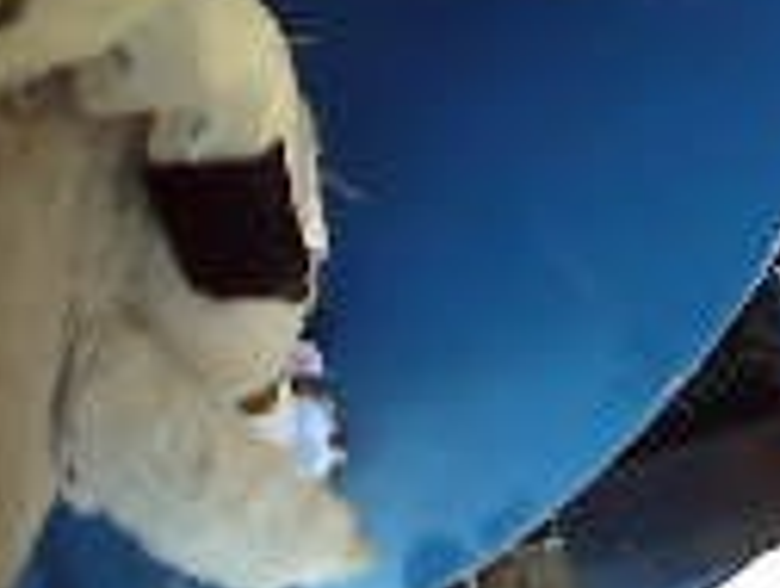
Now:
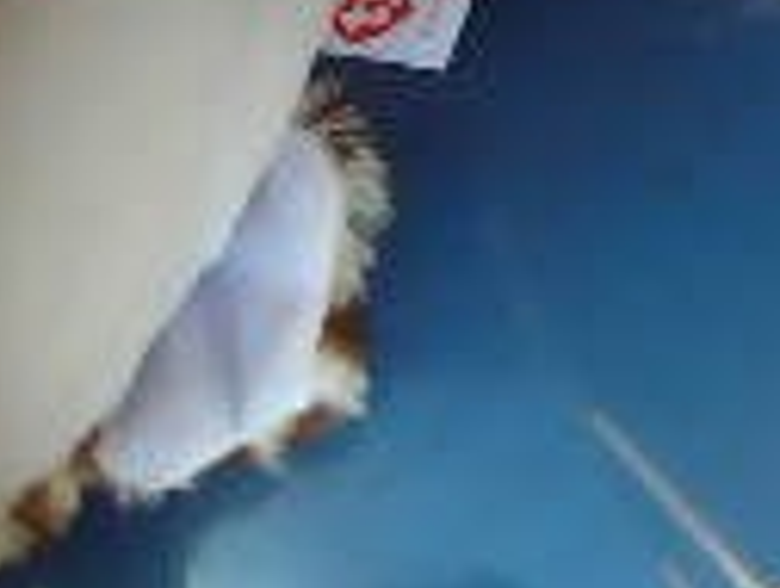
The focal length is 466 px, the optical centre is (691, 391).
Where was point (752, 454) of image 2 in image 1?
[491, 438]
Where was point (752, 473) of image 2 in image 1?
[495, 445]
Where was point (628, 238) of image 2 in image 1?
[408, 376]
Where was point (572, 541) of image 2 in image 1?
[427, 478]
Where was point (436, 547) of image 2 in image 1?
[382, 485]
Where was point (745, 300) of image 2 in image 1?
[461, 382]
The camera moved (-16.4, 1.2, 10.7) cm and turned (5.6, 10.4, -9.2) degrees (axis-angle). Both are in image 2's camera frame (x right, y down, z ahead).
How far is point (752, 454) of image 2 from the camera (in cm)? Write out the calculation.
Same point in image 1: (491, 438)
Lens distortion: too large to triangulate
Depth ~ 10.2 cm
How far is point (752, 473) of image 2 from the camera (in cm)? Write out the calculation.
Same point in image 1: (495, 445)
Lens distortion: too large to triangulate
Depth ~ 10.4 cm
